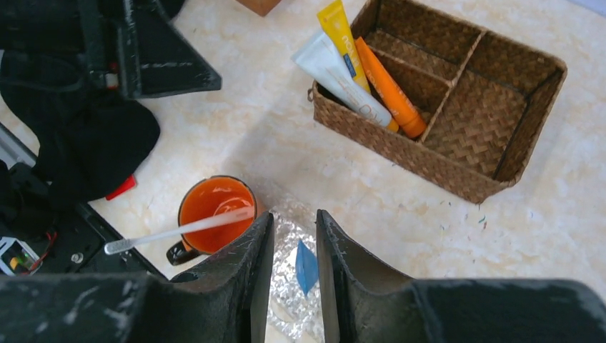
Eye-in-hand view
- With the photo rotated by one half turn, is the orange mug at <219, 194> to the right or left of the orange tube at <406, 117>?
= right
- Which way should the gripper drift, left or right, to bump into the orange tube at <406, 117>?
= right
- If the picture were mirrored top-to-bottom, would the orange mug at <219, 194> then sit nearer the bottom edge than the orange tube at <406, 117>?
= no
- With pixel rows counted downward from the top edge, which has the larger row number, the white toothbrush at <243, 214> or the orange tube at <406, 117>?
= the white toothbrush
